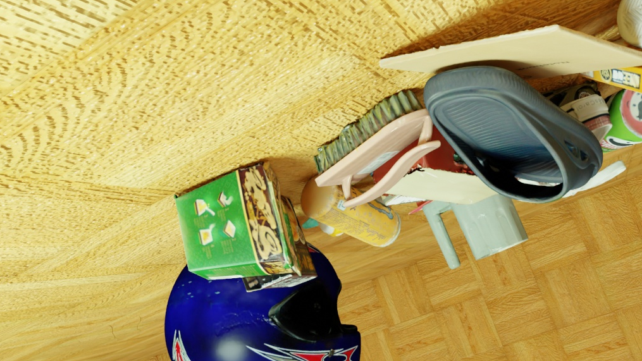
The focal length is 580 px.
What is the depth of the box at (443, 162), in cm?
66.5
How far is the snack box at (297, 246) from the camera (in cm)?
71.8
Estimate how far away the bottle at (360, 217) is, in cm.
84.0
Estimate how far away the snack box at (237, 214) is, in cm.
61.8
